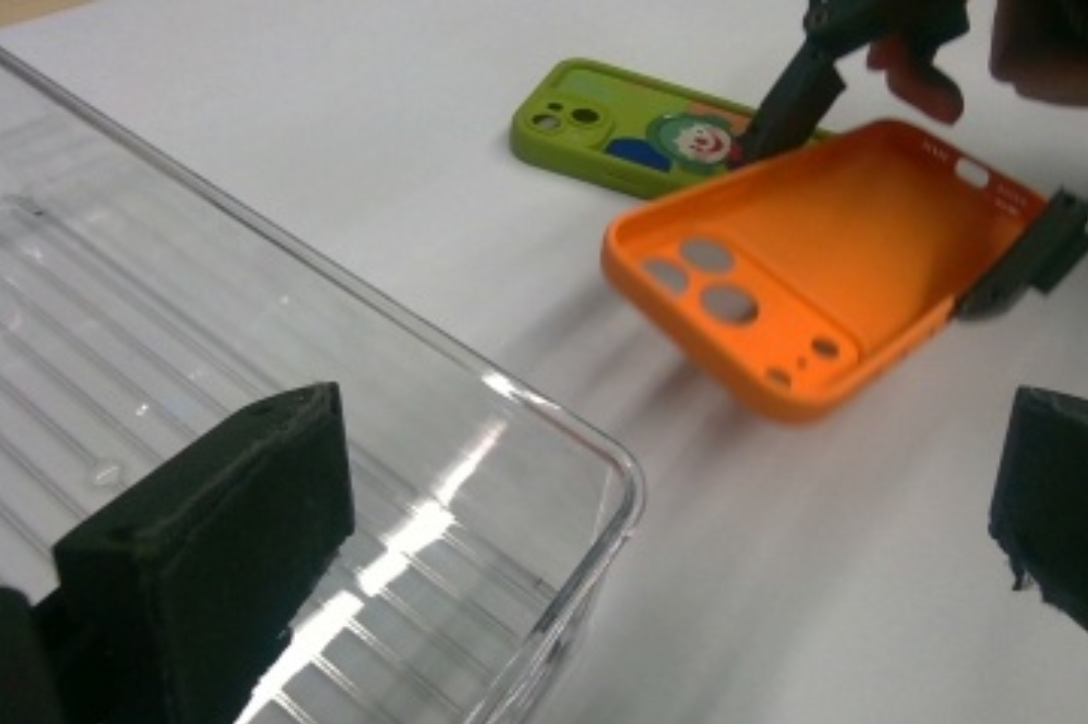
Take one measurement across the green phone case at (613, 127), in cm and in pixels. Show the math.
True size ≈ 9.0 cm
Edge pixels: (525, 100), (725, 161)
Apparent size = √((725 − 525)² + (161 − 100)²) = 209 px
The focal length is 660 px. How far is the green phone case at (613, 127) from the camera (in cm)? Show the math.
Distance from the camera = focal length × true size ÷ apparent size = 660 × 9.0 ÷ 209 = 28.4 cm
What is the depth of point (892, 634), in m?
0.172
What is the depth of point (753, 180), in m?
0.204
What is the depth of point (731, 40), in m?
0.373
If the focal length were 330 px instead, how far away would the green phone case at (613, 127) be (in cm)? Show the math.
Distance from the camera = focal length × true size ÷ apparent size = 330 × 9.0 ÷ 209 = 14.2 cm
